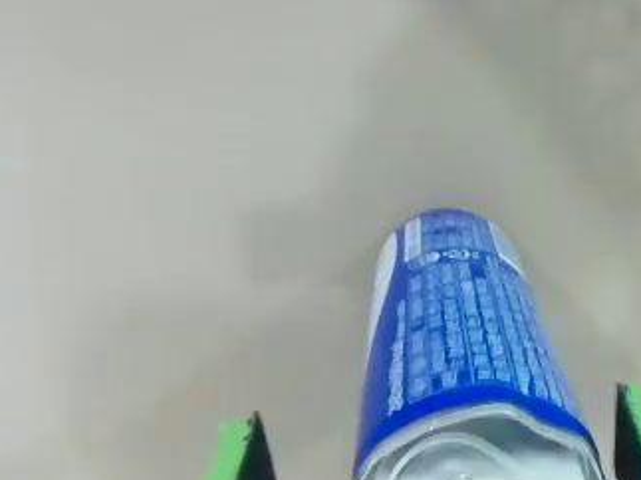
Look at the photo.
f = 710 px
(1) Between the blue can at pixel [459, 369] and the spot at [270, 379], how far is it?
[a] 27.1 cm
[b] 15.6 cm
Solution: [b] 15.6 cm
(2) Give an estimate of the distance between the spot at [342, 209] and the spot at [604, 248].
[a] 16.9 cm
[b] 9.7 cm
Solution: [b] 9.7 cm
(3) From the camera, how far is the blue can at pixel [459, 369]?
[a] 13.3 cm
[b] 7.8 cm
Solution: [a] 13.3 cm
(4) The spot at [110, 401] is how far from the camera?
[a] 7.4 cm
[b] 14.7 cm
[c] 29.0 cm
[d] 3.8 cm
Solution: [c] 29.0 cm
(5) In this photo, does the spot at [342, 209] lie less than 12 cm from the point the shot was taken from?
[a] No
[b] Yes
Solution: [a] No
